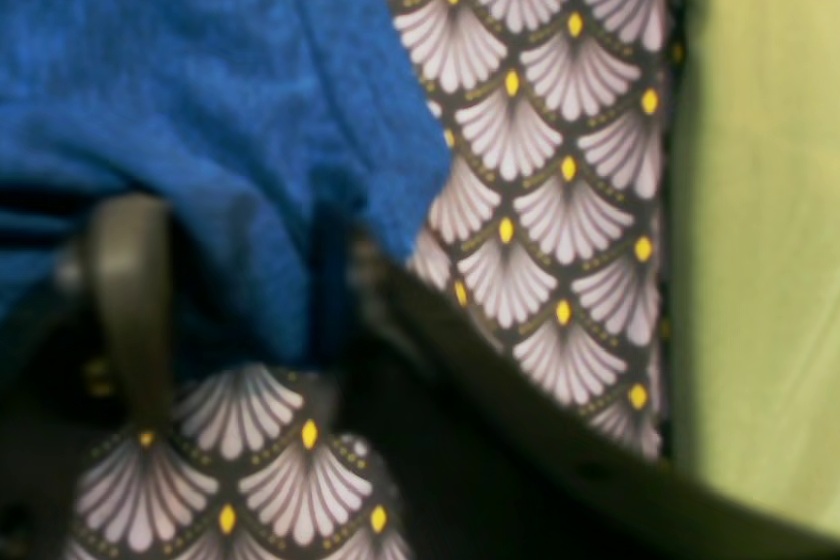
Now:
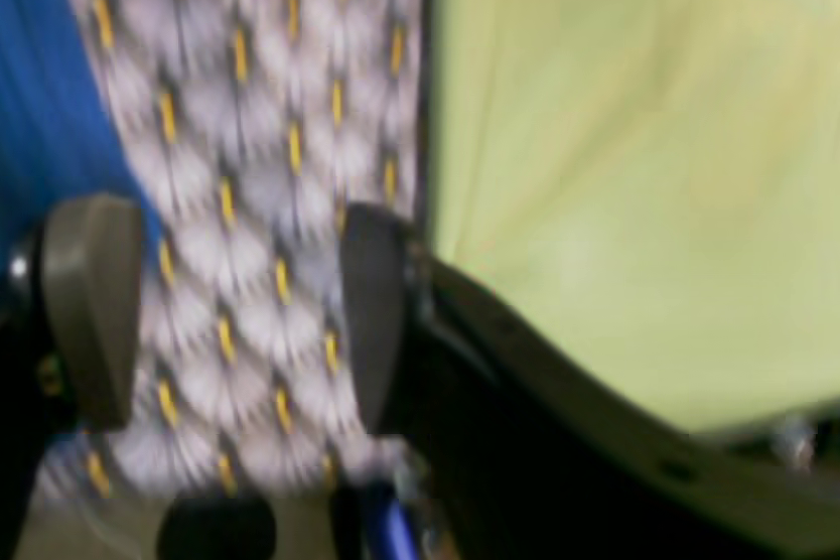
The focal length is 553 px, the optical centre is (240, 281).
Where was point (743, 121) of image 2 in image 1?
out of view
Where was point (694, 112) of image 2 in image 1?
out of view
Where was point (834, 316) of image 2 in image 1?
out of view
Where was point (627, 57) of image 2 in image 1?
out of view
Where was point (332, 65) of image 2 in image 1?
hidden
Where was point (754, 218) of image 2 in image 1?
out of view
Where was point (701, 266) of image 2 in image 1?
out of view
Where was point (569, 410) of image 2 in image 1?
on the gripper
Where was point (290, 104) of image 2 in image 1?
hidden
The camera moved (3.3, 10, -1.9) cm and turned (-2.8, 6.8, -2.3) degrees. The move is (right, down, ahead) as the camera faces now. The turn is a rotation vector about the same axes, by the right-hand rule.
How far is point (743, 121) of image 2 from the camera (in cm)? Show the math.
Same point in image 1: out of view, so can't triangulate
Depth by eye ≈ 27.2 cm
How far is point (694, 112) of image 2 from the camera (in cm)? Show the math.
Same point in image 1: out of view, so can't triangulate
Depth by eye ≈ 25.3 cm
